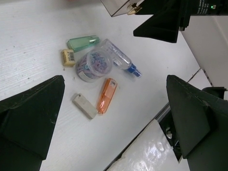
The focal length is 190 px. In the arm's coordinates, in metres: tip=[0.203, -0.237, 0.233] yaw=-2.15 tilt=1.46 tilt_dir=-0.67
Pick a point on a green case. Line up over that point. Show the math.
Green case: at (83, 42)
Spot straight below the gripper: (30, 124)
Gap right in the picture ≈ 0.067 m
Gap up in the picture ≈ 0.183 m
Picture right, in the arm's axes = (cos(yaw), sin(yaw)) = (cos(-2.15), sin(-2.15)) = (-0.547, -0.837)
Picture up, in the arm's axes = (-sin(yaw), cos(yaw)) = (0.837, -0.547)
Move = gap right * picture right + gap up * picture up = 0.067 * (-0.547, -0.837) + 0.183 * (0.837, -0.547) = (0.117, -0.156) m
Goal = tip + move = (0.203, -0.237) + (0.117, -0.156) = (0.320, -0.393) m
Length of the move = sqrt(0.117^2 + (-0.156)^2) = 0.195 m
Lined up before the move (within 0.02 m)? 0.195 >= 0.02, so no
